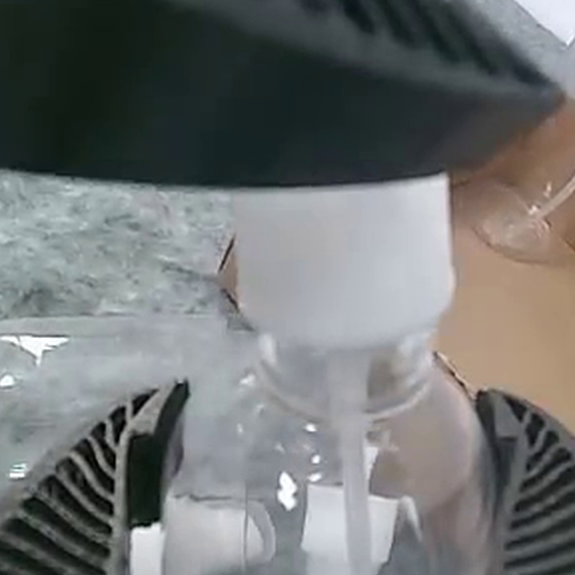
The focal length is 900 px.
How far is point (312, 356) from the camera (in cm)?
10.2
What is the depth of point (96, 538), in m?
0.095
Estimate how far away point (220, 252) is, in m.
0.283
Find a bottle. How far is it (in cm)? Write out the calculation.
Position in the image: (340, 462)
Edge pixels: (178, 439), (484, 439)
Apparent size = 484 - 178 = 306 px
Actual size ≈ 4.0 cm
Distance = focal length * actual size / apparent size = 900 * 4.0 / 306 = 11.8 cm
